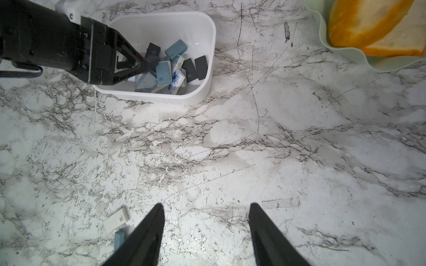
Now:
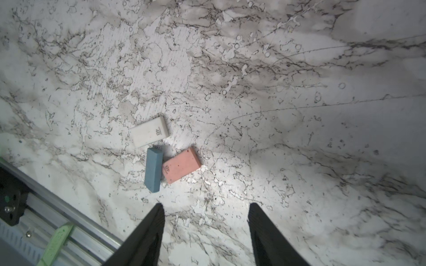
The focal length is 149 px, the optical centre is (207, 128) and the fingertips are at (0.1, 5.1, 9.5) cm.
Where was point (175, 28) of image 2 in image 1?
[128, 153]
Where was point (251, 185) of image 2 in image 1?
[182, 241]
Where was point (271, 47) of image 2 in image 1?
[178, 155]
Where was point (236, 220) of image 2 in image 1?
out of view
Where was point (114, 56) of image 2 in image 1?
[93, 174]
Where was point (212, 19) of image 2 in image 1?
[147, 145]
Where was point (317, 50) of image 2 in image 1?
[198, 153]
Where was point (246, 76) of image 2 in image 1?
[168, 172]
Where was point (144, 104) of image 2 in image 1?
[113, 201]
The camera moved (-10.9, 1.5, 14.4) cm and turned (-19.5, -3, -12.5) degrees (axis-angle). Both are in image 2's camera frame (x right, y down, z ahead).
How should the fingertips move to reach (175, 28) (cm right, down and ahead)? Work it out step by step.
In image 1: (128, 153)
Lens distortion: small, but non-square pixels can throw off triangulation
Depth: about 17.8 cm
Right of the camera: about -3.9 cm
Down from the camera: about -11.2 cm
Offset = (right, down, depth) - fingertips = (-3.9, -11.2, 17.8) - (0.1, 5.1, 9.5) = (-4.0, -16.3, 8.3) cm
Between the fingers? no
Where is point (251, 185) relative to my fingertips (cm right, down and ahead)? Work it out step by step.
In image 1: (182, 241)
Lens distortion: small
With the camera's turn undone = (182, 241) rotated by (19.5, 3, 12.5) degrees = (178, 170)
Parallax in x = 178 - 251 = -73 px
Pixels from centre = 178 - 207 = -29 px
Depth = (focal length * move right - pixels from centre * move ahead) / parallax = (149 * (-10.9) - (-29) * 14.4) / (-73) = (-1624.1 - (-417.6)) / (-73) = -1206.5 / (-73) = 16.5 cm
Right of the camera: about 4.8 cm
Down from the camera: about 5.8 cm
Offset = (right, down, depth) - fingertips = (4.8, 5.8, 16.5) - (0.1, 5.1, 9.5) = (4.7, 0.7, 7.0) cm
Between the fingers? no
